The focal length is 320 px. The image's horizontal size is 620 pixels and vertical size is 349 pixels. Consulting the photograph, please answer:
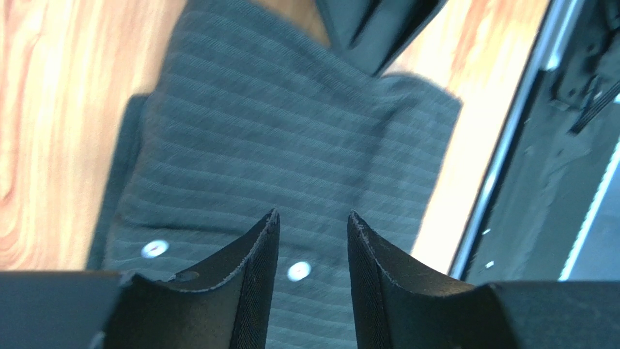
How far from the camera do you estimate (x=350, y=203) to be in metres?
0.218

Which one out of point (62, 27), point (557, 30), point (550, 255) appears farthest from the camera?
point (550, 255)

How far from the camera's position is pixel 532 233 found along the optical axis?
31.8 cm

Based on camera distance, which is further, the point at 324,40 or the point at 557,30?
the point at 557,30

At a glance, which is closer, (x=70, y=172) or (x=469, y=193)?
(x=70, y=172)

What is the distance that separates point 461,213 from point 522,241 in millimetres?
83

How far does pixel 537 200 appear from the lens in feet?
1.019

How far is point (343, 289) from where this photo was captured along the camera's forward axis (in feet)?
0.799

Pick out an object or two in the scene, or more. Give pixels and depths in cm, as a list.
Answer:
- striped cloth (291, 131): 21.1 cm

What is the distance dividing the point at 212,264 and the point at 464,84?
0.260 metres

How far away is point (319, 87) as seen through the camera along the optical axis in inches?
8.29

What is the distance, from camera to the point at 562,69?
28.1 centimetres

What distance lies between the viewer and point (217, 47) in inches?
7.59

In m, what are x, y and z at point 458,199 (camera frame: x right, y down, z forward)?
(0.134, 0.021, 0.291)

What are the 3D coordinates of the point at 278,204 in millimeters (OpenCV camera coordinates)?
(-24, 18, 212)

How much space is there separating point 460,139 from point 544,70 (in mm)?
101

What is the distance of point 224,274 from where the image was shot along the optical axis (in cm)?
7.5

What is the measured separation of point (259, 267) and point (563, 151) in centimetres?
33.8
